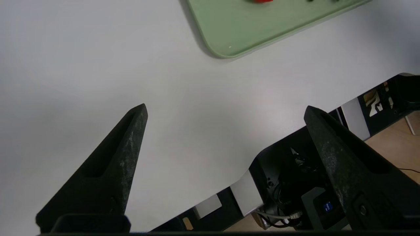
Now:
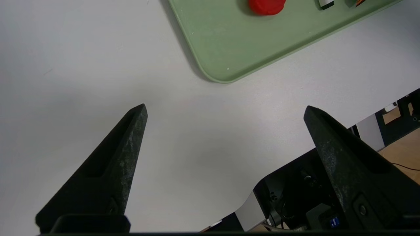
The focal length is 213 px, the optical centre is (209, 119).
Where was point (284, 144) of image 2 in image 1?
[280, 118]
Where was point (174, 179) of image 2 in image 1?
[180, 146]
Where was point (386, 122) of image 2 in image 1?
[370, 114]
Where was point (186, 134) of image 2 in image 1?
[192, 104]
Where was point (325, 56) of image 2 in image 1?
[315, 42]
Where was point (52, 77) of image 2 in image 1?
[73, 44]
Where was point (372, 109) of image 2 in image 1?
[357, 92]
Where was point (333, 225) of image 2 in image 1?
[327, 209]
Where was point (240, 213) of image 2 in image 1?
[238, 196]
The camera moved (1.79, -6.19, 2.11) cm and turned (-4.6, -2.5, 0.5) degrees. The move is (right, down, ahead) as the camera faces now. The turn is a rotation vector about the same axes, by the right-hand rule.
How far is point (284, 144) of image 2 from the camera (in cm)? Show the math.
In image 1: (280, 118)
Lens distortion: small
Without the rotation = (280, 118) rotated by (4.6, 2.5, -0.5) degrees = (291, 100)
Shift in y = 100 - 144 = -44 px
Pixels from centre = 100 - 119 = -19 px
Depth = (focal length · move down - pixels from centre · move ahead) / shift = (213 · (-6.19) - (-19) · 2.11) / (-44) = (-1318.47 - (-40.09)) / (-44) = -1278.38 / (-44) = 29.1 cm
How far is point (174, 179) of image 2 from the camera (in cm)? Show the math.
In image 1: (180, 146)
Lens distortion: small
Without the rotation = (180, 146) rotated by (4.6, 2.5, -0.5) degrees = (190, 129)
Shift in y = 129 - 179 = -50 px
Pixels from centre = 129 - 119 = 10 px
Depth = (focal length · move down - pixels from centre · move ahead) / shift = (213 · (-6.19) - 10 · 2.11) / (-50) = (-1318.47 - 21.1) / (-50) = -1339.57 / (-50) = 26.8 cm
